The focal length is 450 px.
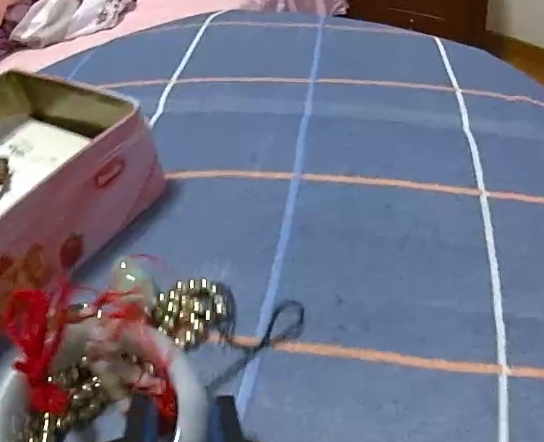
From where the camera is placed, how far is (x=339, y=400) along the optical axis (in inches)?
5.32

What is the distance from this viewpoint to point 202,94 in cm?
26.8

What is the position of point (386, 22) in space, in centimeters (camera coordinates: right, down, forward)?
(43.9, -71.9, 145.8)

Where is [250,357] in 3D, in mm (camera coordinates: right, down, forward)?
(-7, 47, 148)

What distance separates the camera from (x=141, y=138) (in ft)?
0.619

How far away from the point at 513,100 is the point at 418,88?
0.064 metres

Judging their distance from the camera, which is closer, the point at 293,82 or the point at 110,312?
the point at 110,312

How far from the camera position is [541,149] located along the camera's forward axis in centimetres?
21.4

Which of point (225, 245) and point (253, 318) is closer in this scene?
point (253, 318)

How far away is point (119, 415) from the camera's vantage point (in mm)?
134

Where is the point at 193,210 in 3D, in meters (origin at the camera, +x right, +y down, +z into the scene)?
(-0.036, -0.005, 0.202)

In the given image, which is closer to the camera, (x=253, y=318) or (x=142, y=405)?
(x=142, y=405)

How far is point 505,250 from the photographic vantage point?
17.3 centimetres

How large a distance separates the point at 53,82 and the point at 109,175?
0.300 feet

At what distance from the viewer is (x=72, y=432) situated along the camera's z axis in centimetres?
12.8

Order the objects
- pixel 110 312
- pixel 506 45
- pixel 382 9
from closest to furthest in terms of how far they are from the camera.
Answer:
1. pixel 110 312
2. pixel 382 9
3. pixel 506 45

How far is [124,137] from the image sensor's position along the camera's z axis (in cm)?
18.1

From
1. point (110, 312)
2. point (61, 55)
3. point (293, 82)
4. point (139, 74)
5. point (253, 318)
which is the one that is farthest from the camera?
point (61, 55)

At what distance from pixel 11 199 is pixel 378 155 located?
0.198 meters

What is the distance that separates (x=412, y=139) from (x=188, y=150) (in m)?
0.119

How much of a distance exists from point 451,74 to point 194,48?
181mm

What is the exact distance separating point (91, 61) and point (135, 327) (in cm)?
26.8

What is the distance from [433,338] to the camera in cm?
14.9
